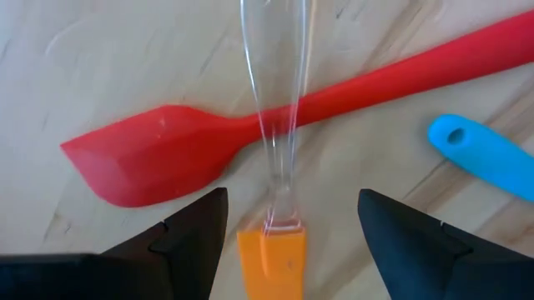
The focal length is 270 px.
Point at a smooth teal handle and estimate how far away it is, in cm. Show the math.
Position in the image: (485, 153)
Edges: (475, 174), (498, 134)
Size in pixels = sqrt((498 - 475)^2 + (174 - 134)^2) = 46 px
Physical size: about 1.8 cm
Distance from the camera = focal length * physical size / size in pixels = 270 * 1.8 / 46 = 10.6 cm
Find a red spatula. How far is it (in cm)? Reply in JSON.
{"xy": [153, 157], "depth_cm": 10.8}
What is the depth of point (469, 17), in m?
0.091
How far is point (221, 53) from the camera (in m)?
0.093
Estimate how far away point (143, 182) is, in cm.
11.3
